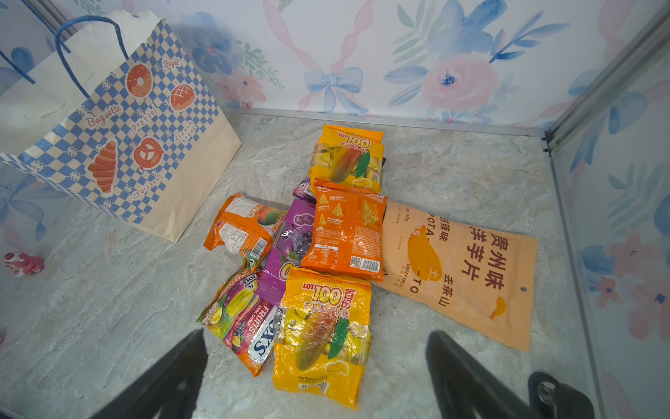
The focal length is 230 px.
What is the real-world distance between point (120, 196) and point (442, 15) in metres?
0.622

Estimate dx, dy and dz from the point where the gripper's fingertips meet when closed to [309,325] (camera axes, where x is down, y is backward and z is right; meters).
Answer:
(0.113, -0.259, -0.011)

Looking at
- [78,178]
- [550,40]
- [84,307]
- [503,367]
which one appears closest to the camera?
[78,178]

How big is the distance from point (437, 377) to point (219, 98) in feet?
2.596

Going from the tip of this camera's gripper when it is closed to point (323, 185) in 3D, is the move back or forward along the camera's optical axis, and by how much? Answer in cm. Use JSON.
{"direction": "forward", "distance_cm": 32.2}

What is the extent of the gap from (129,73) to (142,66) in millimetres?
24

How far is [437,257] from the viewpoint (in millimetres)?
402

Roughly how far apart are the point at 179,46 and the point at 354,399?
0.587m

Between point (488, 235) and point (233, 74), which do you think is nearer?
point (488, 235)

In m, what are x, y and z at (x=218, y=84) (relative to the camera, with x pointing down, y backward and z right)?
(-0.329, -0.658, -0.275)

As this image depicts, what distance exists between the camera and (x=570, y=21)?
0.380m

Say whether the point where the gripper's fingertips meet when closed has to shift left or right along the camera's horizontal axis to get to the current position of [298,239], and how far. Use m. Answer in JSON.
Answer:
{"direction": "left", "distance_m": 0.032}

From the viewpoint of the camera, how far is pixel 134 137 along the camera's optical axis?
0.386 m

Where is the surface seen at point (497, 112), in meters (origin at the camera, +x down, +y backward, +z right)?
(-0.207, -0.531, 0.411)

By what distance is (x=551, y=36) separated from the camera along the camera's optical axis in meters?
0.401

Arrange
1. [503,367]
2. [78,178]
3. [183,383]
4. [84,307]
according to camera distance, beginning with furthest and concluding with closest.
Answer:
[84,307] → [503,367] → [78,178] → [183,383]

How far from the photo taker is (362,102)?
59.6 cm

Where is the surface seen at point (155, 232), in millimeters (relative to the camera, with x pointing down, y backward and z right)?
(43, -472, -324)

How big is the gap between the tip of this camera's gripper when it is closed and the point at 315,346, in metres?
0.281

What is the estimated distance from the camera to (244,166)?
0.587 m

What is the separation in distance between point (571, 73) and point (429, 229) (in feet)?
1.271

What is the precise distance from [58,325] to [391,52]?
0.855m

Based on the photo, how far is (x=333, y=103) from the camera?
61.7 cm

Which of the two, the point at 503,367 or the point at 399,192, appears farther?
the point at 399,192

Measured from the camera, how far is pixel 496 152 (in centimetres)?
50.8

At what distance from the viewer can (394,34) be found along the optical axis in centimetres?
45.4

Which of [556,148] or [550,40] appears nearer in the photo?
[550,40]
